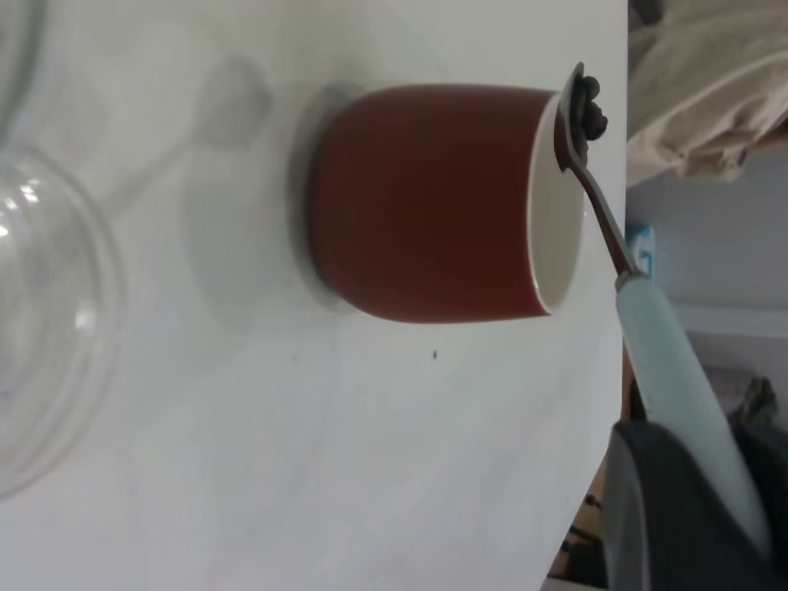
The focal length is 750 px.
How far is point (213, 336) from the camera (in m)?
0.25
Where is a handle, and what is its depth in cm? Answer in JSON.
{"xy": [685, 415], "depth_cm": 11.6}
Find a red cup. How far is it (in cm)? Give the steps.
Location: (447, 214)
Edge pixels: (446, 86), (446, 321)
Span in the image = 321 - 86 = 235 px
Actual span ≈ 8.8 cm
Depth = focal length · actual span / span in the image = 750 · 8.8 / 235 = 28.1 cm
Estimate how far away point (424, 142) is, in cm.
26.5
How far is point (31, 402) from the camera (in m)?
0.19
